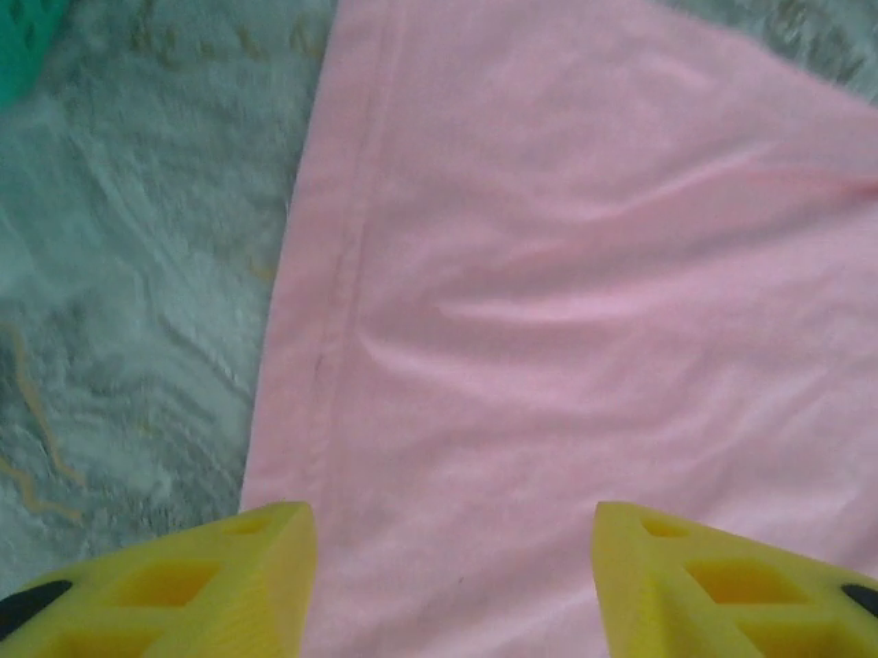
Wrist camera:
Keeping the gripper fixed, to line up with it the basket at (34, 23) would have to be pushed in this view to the right.
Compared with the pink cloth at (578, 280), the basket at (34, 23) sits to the left in the photo.
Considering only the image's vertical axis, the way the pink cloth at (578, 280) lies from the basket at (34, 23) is down.
